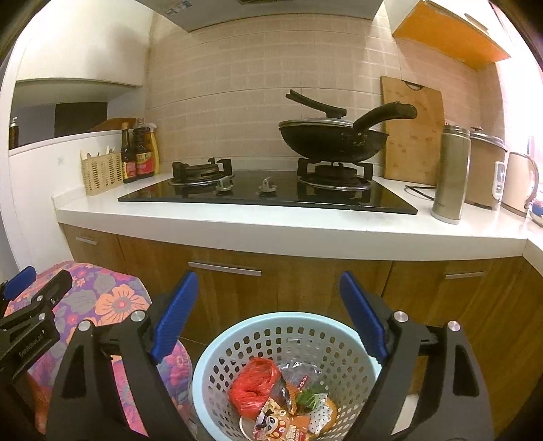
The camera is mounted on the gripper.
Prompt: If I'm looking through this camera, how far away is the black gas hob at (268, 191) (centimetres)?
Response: Close to 42.4 cm.

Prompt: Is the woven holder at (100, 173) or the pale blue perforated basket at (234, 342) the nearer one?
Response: The nearer one is the pale blue perforated basket.

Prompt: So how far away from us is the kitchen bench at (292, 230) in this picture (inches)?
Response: Approximately 12.0 in.

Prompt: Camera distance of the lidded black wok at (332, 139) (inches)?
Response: I'd say 16.8 in.

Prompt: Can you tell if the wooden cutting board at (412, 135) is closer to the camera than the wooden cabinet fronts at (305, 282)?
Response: Nope

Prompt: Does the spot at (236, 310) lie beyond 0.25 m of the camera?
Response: Yep

